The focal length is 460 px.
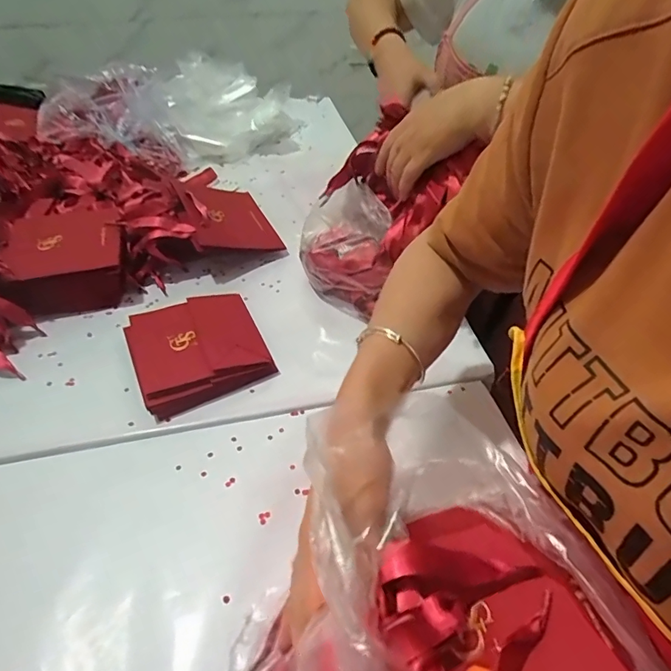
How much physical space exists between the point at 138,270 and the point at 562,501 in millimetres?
597

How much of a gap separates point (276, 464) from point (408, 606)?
24.3 cm

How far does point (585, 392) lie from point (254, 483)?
0.341m

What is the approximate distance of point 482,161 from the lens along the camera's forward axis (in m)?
0.306

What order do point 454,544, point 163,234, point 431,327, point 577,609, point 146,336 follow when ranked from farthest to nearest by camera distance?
1. point 163,234
2. point 146,336
3. point 431,327
4. point 454,544
5. point 577,609

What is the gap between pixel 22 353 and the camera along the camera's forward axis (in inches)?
22.00

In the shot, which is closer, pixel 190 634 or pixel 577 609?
pixel 577 609

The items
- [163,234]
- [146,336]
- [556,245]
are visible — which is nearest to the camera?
[556,245]

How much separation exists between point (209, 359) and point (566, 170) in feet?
1.292

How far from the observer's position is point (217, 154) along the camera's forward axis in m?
0.947

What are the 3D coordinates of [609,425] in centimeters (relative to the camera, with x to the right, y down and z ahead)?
(10.1, 3.3, 17.0)

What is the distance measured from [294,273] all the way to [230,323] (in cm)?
17.1

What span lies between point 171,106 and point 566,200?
0.921m

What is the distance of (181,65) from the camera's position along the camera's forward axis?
940 millimetres

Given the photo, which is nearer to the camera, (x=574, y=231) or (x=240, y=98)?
(x=574, y=231)

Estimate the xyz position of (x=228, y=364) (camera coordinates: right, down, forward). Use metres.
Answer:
(-0.117, 0.032, 0.504)

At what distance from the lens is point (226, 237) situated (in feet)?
2.158

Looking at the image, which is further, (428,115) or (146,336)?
(146,336)

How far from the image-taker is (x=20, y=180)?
76.8cm

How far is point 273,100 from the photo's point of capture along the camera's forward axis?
3.251 feet

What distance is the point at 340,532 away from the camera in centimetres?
19.0

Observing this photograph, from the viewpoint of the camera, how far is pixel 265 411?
1.653 feet

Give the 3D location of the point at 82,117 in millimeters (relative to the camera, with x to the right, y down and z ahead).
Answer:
(-475, -409, 871)
